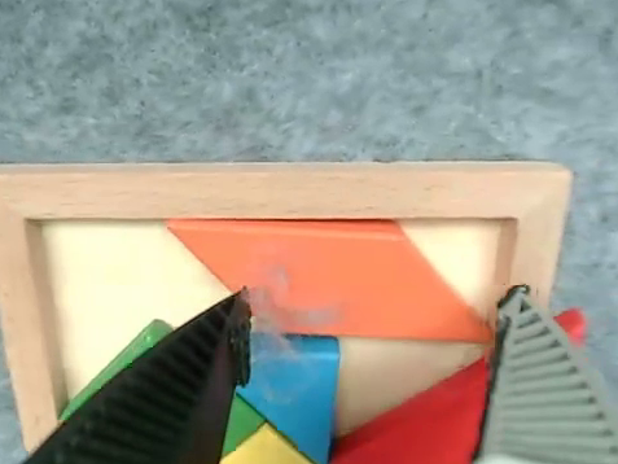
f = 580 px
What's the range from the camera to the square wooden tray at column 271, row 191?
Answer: Its depth is about 11.8 cm.
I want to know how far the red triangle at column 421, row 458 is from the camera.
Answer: 14.0 cm or so.
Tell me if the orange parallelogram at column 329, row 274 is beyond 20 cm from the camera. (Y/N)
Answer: N
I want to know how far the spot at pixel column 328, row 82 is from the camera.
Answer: Looks like 11.8 cm.
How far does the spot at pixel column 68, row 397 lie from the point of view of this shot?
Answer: Its depth is about 14.0 cm.
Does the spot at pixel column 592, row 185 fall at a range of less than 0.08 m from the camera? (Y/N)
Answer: N
